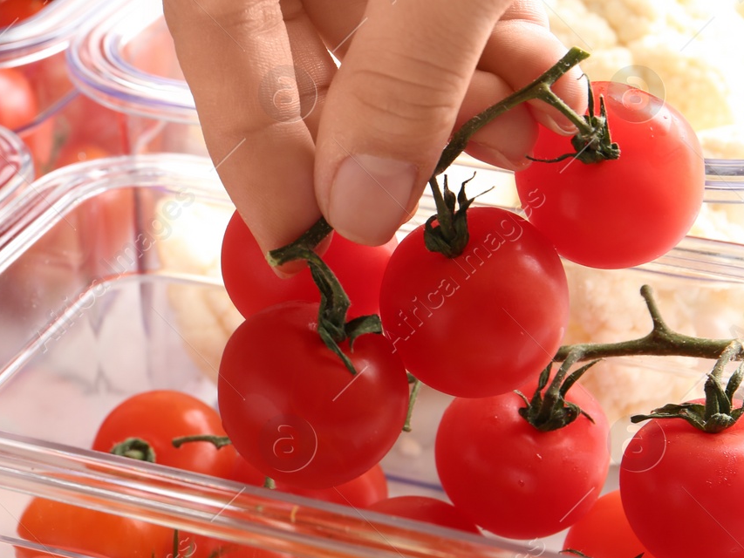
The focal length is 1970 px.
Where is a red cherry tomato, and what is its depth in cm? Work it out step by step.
Pixel: (309, 398)
Endpoints: (222, 357), (392, 441)
Apparent span = √((392 − 222)² + (441 − 357)²) = 190 px
Physical span ≈ 3.2 cm
Depth = focal length × physical span / apparent span = 1970 × 3.2 / 190 = 33.2 cm
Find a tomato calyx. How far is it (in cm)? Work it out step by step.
Pixel: (329, 294)
Endpoints: (299, 236), (355, 373)
Apparent span = √((355 − 299)² + (373 − 236)²) = 148 px
Physical span ≈ 2.4 cm
Depth = focal length × physical span / apparent span = 1970 × 2.4 / 148 = 31.9 cm
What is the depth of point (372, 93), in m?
0.30
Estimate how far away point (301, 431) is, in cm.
32.6
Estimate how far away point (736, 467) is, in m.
0.33
